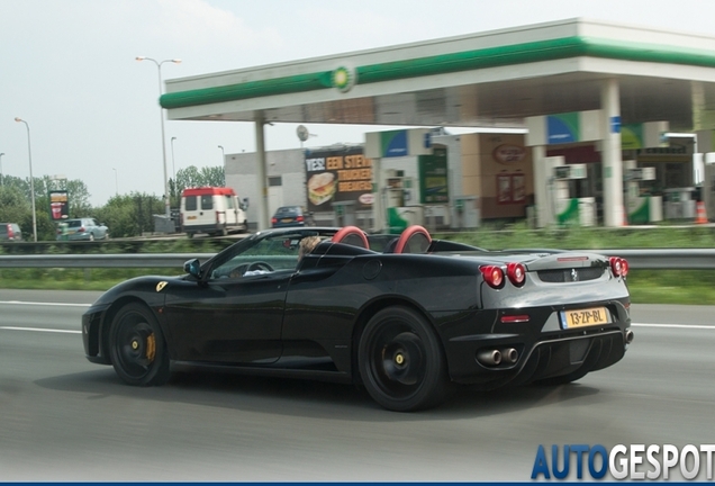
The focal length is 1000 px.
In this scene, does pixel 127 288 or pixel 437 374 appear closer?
pixel 437 374

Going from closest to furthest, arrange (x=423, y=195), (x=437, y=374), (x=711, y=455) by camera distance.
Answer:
1. (x=711, y=455)
2. (x=437, y=374)
3. (x=423, y=195)

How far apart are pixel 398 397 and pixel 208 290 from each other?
1.91 metres

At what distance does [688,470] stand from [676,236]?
14568 mm

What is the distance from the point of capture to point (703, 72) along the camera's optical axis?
91.8 feet

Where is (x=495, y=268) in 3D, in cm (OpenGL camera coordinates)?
(86, -16, -621)

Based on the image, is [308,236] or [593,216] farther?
[593,216]

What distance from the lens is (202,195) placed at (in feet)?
151

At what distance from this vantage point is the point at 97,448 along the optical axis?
6.04 m

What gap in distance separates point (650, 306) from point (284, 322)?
734cm

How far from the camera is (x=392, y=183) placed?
107 feet

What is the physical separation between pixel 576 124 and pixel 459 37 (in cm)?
407

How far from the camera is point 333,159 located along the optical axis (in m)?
53.1

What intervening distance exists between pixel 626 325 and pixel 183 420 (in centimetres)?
310

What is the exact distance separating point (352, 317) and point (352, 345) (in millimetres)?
193

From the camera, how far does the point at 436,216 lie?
33.8m

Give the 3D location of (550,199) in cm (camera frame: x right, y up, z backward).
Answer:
(542, 122, -2800)

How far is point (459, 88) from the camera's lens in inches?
1103

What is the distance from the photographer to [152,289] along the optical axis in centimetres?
797

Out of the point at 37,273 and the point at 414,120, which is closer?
the point at 37,273

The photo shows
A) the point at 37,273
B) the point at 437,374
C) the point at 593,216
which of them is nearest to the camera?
the point at 437,374

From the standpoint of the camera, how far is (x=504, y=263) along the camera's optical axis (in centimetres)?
632

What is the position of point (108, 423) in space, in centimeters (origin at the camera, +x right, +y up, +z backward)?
(-168, -122, -673)
